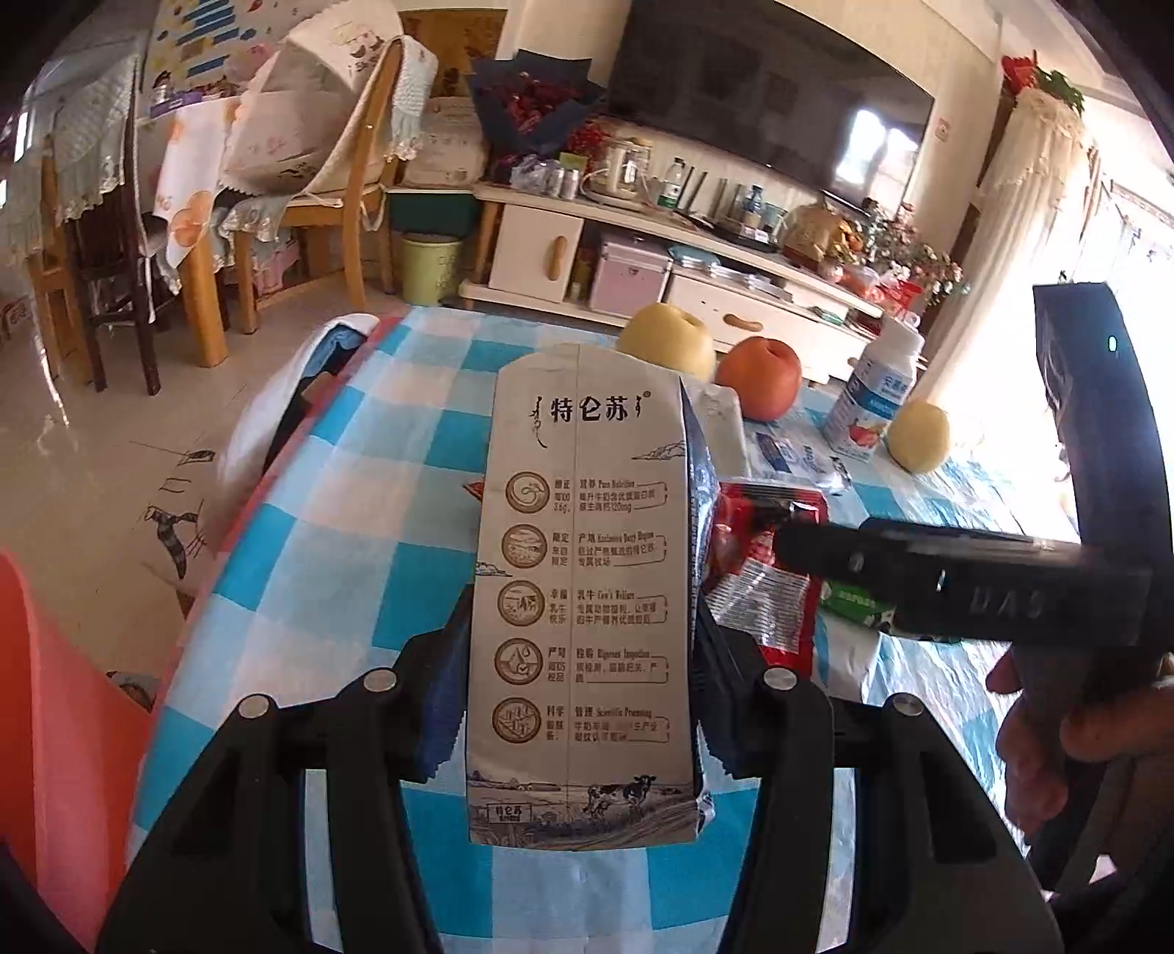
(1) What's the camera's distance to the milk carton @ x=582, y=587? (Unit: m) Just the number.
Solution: 0.098
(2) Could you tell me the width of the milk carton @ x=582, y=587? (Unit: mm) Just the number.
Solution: 50
